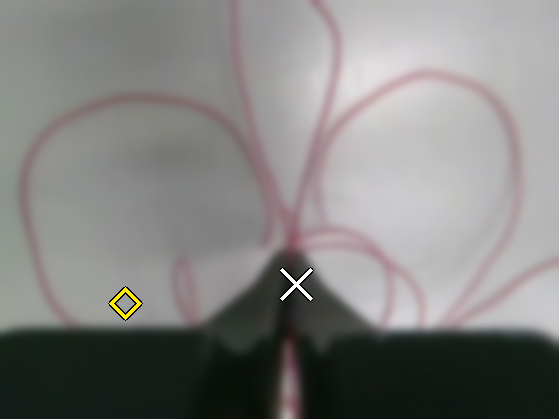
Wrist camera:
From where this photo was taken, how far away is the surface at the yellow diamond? About 18.5 cm
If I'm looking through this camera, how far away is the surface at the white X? About 10.6 cm
